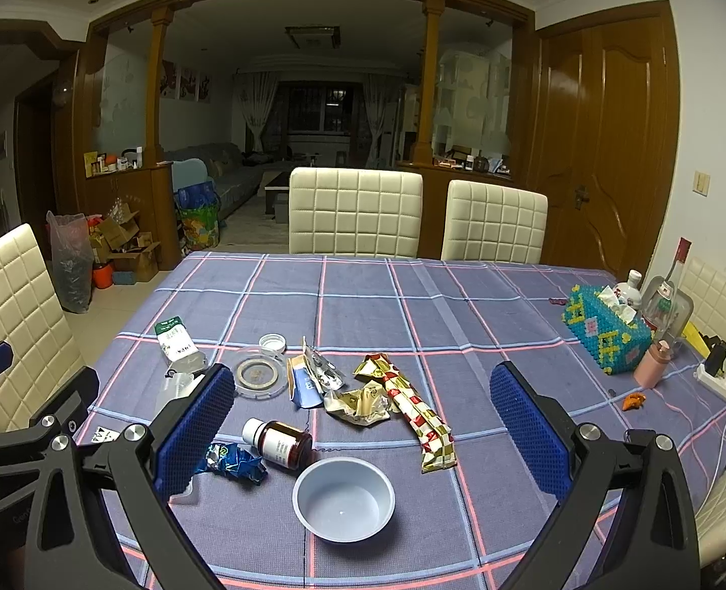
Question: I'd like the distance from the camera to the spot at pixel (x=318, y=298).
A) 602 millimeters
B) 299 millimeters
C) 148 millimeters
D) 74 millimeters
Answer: A

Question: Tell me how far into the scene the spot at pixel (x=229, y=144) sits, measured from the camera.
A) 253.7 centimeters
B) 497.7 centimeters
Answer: B

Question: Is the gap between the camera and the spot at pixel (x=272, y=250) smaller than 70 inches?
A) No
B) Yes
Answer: A

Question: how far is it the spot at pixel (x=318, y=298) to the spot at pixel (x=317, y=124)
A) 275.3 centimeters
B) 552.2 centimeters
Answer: B

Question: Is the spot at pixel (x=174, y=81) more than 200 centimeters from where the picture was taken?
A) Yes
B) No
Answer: A

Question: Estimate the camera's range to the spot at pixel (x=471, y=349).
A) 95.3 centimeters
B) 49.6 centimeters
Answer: B

